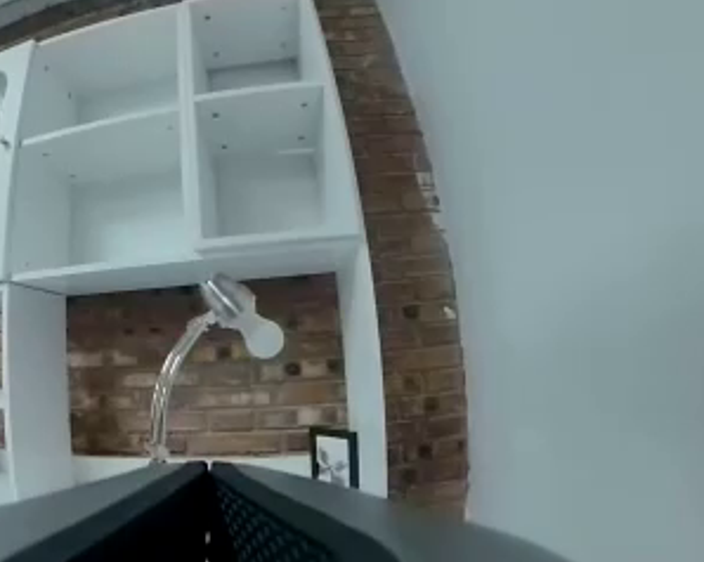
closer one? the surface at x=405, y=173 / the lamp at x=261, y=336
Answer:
the lamp at x=261, y=336
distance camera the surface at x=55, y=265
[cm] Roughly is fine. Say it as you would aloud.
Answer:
sixty-five centimetres
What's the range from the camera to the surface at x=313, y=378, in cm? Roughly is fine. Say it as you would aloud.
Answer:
eighty-seven centimetres
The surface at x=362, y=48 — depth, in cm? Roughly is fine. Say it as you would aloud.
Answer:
one hundred eight centimetres
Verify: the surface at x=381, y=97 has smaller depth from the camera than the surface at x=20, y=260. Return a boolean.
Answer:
false
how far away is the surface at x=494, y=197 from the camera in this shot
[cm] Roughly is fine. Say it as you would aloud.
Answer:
seventy-nine centimetres
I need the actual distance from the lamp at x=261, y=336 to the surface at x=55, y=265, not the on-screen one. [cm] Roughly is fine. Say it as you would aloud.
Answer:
sixty-four centimetres
